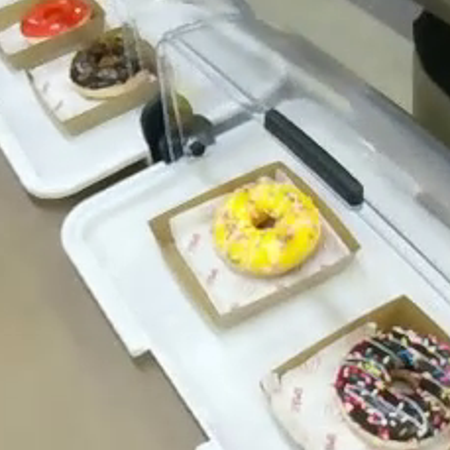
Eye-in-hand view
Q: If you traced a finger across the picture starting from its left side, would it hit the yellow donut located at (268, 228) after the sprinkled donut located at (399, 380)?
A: no
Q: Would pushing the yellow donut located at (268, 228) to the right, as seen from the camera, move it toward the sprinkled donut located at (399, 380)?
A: yes
